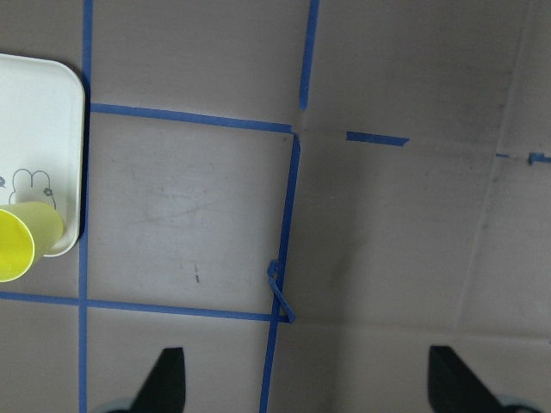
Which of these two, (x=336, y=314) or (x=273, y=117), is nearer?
(x=273, y=117)

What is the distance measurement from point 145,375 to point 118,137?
1.017 ft

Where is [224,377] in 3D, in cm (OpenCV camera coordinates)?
(-7.3, 22.8, 52.9)

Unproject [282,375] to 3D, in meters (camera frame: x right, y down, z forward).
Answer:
(0.005, 0.226, 0.531)

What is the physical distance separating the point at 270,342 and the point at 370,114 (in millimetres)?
313

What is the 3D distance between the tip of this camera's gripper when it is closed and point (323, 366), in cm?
40.3

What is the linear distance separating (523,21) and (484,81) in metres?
0.075

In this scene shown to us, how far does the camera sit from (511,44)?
448mm

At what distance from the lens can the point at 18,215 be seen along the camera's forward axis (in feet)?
1.286

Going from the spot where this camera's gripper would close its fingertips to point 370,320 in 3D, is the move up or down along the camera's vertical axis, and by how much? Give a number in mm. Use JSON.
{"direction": "down", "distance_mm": 90}

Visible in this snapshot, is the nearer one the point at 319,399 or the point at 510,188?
the point at 510,188

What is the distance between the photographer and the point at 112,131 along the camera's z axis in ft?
1.487

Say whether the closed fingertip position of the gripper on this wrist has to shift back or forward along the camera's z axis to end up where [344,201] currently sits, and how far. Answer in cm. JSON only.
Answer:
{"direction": "forward", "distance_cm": 32.1}

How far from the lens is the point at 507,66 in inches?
17.86

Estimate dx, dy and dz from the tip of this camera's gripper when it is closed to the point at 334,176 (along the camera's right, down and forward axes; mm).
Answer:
(54, -93, 314)

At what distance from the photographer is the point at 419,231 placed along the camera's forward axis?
49.3 centimetres

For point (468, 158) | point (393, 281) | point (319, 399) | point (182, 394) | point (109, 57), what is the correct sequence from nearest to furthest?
point (182, 394), point (109, 57), point (468, 158), point (393, 281), point (319, 399)

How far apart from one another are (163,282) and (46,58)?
0.286 m

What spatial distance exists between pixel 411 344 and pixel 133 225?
0.389 metres

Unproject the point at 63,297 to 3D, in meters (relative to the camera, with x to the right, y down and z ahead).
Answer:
(-0.269, 0.114, 0.495)

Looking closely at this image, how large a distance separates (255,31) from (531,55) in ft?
1.034

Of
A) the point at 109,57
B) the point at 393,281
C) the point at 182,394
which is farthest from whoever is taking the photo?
the point at 393,281

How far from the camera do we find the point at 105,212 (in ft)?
1.555

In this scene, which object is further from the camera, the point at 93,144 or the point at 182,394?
the point at 93,144

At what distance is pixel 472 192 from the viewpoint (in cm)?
48.5

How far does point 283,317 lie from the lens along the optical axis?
1.680 ft

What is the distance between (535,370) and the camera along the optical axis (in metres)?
0.544
